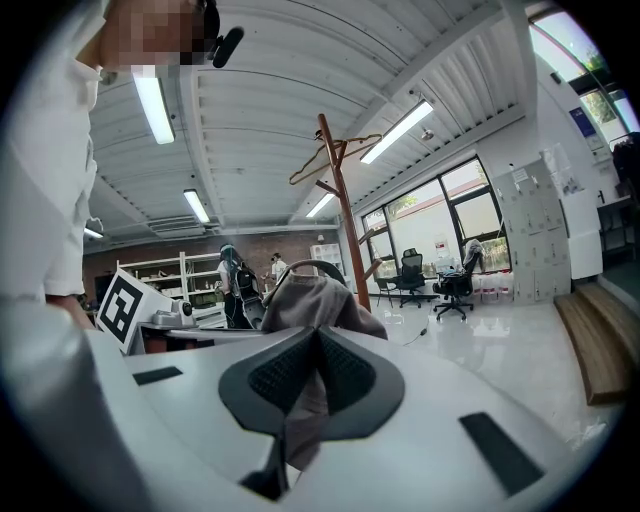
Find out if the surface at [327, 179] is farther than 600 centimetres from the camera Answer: no
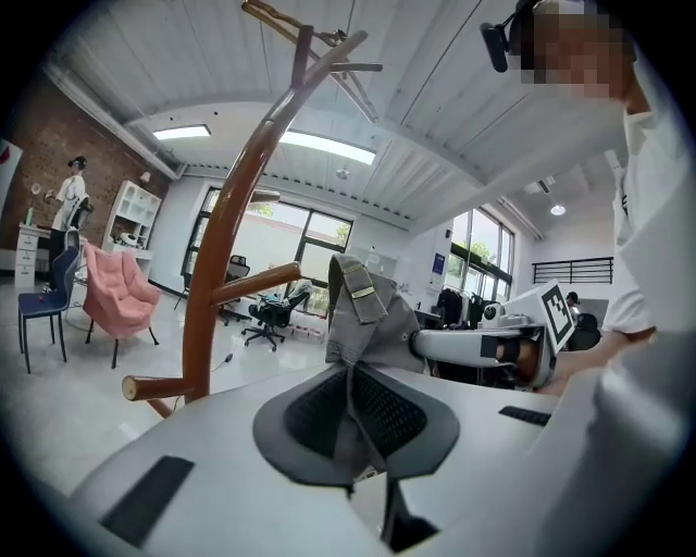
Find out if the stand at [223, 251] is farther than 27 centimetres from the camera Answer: no
